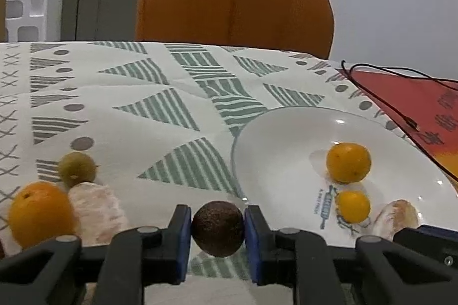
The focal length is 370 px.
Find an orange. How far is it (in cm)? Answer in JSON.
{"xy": [42, 212], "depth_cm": 19.0}
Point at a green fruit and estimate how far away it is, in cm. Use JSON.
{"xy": [78, 167], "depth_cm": 24.3}
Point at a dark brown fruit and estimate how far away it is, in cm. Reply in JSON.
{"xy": [217, 228], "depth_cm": 13.3}
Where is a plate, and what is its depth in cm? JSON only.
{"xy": [280, 150], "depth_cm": 31.5}
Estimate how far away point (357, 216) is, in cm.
26.8
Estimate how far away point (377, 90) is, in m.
0.552
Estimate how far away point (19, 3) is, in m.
1.384
